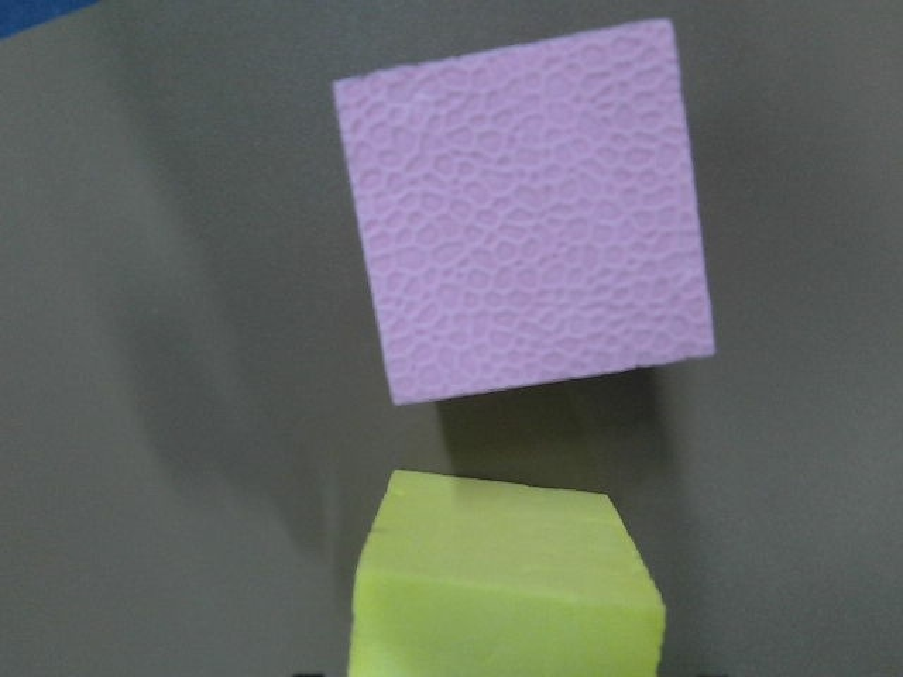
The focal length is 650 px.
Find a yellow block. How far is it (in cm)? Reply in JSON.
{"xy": [500, 591], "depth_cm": 12.8}
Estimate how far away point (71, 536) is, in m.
0.199
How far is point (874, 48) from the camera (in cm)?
17.0
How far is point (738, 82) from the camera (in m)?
0.173
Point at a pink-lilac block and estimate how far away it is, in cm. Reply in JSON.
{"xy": [529, 254], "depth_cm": 12.0}
